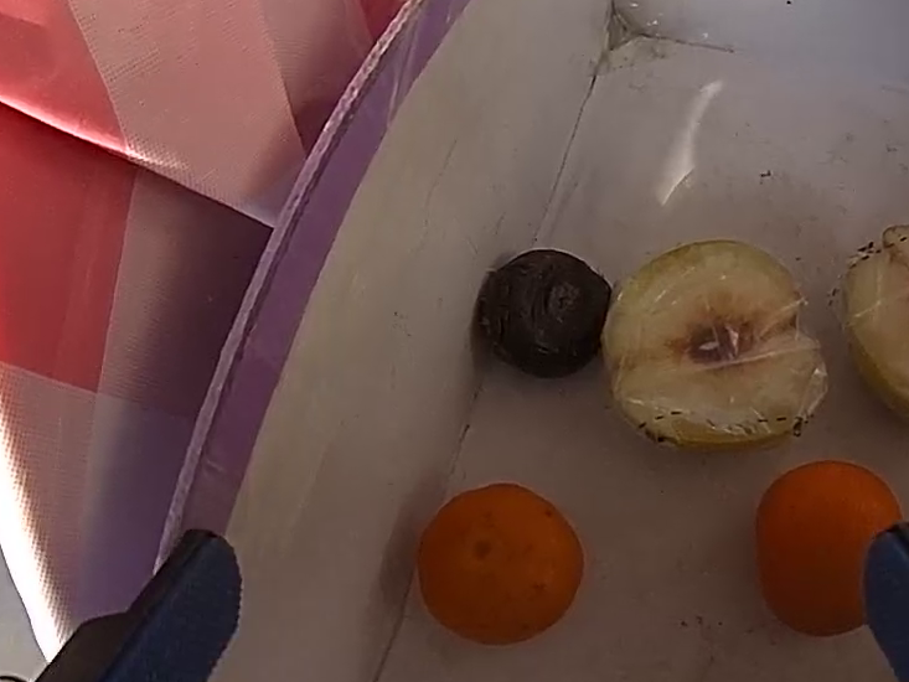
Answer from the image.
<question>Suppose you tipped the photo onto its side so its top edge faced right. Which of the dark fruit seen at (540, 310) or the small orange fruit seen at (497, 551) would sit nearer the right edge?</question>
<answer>the dark fruit</answer>
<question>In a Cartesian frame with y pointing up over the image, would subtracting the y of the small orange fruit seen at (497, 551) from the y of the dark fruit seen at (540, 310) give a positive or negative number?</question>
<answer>positive</answer>
